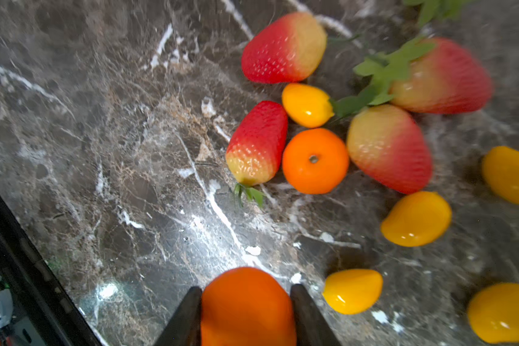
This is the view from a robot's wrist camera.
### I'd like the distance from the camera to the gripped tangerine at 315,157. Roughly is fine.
0.13 m

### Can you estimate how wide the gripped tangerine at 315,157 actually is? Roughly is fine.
0.04 m

